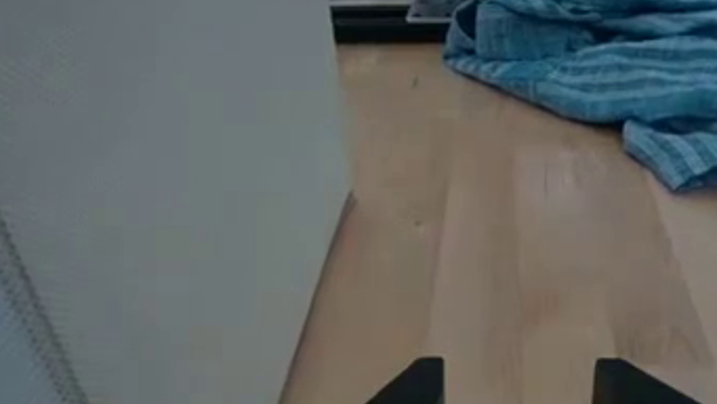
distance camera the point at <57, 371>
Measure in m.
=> 0.143 m
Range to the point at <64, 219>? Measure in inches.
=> 5.7 in
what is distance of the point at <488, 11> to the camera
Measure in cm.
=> 58.6 cm
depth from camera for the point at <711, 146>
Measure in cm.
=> 41.3 cm
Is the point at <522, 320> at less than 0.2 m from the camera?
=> No
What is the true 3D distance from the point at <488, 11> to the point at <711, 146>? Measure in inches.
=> 9.5 in
